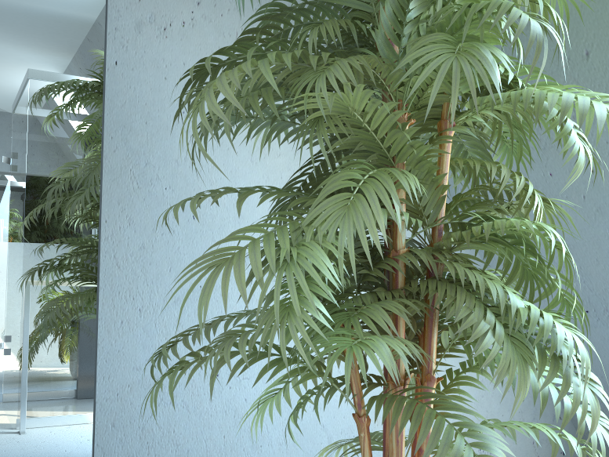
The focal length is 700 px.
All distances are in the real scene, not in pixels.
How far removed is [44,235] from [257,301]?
27.6 inches

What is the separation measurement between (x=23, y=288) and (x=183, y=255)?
0.48 meters

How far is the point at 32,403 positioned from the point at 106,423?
22 cm

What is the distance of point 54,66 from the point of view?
2.12m

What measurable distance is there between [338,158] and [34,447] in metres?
1.28

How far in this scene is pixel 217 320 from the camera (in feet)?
4.35

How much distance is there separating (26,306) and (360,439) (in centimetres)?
117

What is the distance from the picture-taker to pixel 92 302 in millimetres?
2124

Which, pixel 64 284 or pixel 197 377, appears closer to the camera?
pixel 64 284

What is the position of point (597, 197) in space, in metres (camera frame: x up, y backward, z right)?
(0.10, -2.16, 0.93)

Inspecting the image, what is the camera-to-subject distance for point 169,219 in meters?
2.23

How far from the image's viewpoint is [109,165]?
2.16 meters

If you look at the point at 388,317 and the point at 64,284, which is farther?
the point at 64,284

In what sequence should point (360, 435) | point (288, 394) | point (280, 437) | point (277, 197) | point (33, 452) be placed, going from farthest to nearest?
point (280, 437) > point (33, 452) > point (288, 394) > point (360, 435) > point (277, 197)

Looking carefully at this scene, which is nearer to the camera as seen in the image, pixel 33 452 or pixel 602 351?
pixel 33 452

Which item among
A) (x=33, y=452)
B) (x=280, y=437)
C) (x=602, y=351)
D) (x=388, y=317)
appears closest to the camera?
(x=388, y=317)

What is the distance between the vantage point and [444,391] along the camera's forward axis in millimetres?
1376

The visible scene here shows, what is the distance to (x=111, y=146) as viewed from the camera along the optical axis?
2.17m

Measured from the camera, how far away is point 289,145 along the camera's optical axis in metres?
2.45

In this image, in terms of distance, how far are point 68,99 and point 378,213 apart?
54.7 inches

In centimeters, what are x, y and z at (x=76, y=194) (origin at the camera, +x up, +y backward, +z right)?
(10, -213, -68)

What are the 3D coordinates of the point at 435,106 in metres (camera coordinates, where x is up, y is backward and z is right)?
(0.25, -1.45, 0.27)

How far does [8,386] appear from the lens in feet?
6.58
